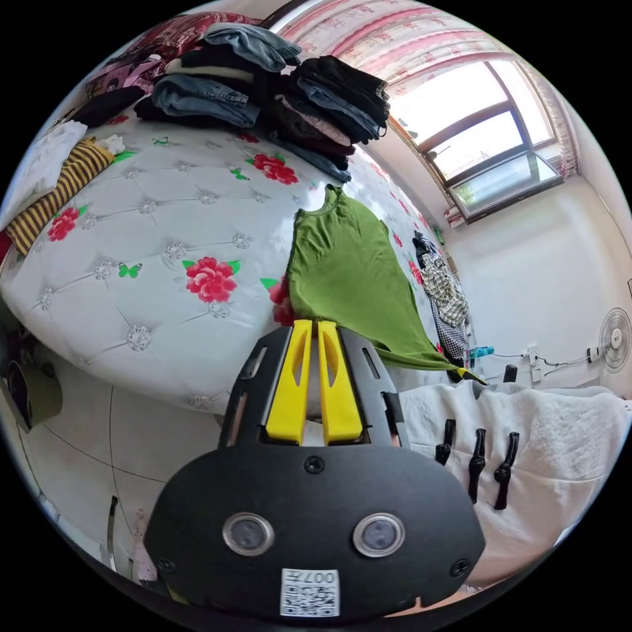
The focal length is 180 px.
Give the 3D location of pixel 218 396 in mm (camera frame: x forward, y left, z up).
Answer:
(235, 146, -110)

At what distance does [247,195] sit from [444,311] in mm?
1071

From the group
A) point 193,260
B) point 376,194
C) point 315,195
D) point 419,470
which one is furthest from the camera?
point 376,194

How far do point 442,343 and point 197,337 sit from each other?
41.11 inches

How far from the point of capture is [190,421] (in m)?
0.21

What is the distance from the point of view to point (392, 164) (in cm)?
143.5

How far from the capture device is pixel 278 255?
36.4cm

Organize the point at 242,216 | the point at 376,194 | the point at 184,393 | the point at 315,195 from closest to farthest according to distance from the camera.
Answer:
the point at 184,393
the point at 242,216
the point at 315,195
the point at 376,194

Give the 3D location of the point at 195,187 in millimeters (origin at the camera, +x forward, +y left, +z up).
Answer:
(278, 259, 281)

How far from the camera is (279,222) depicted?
1.283 feet

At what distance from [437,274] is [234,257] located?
1093 millimetres

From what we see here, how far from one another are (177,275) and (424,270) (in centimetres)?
110.8

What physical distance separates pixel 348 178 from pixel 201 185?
60.9 cm

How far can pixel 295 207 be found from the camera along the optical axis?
0.44 metres

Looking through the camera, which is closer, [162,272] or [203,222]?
[162,272]

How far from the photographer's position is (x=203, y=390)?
224 millimetres

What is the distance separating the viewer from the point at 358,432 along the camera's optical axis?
61mm

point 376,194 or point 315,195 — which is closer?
point 315,195

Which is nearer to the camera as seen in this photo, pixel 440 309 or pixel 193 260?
pixel 193 260

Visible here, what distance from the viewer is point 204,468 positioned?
0.04 metres

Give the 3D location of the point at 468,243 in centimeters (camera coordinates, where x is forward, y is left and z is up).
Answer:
(172.7, -187.8, 97.4)

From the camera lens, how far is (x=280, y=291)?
1.132 feet

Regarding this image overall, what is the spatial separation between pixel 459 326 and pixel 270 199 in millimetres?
1171
